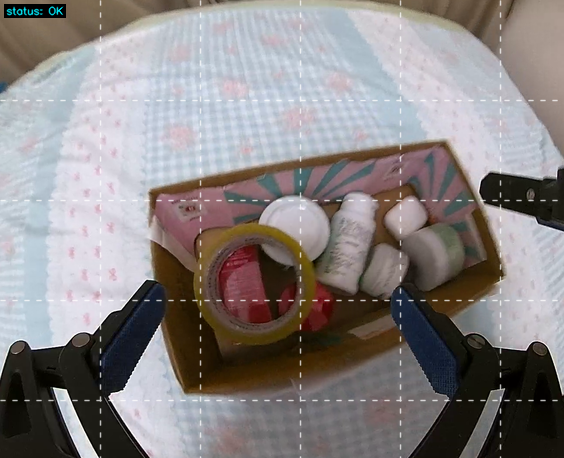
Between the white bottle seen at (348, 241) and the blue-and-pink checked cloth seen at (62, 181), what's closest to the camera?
The white bottle

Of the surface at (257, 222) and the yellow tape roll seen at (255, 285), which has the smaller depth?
The yellow tape roll seen at (255, 285)

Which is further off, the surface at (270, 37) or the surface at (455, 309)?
The surface at (270, 37)

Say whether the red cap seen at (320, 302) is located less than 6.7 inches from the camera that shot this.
No

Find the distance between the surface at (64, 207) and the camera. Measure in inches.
About 12.2 inches

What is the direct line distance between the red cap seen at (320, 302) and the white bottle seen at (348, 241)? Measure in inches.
About 2.7 inches

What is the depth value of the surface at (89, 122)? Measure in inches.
About 14.0 inches

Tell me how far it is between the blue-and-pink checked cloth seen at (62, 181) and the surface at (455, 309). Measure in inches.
About 21.7 inches

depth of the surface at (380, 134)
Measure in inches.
About 14.3 inches

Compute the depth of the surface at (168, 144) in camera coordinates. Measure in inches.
About 13.6 inches

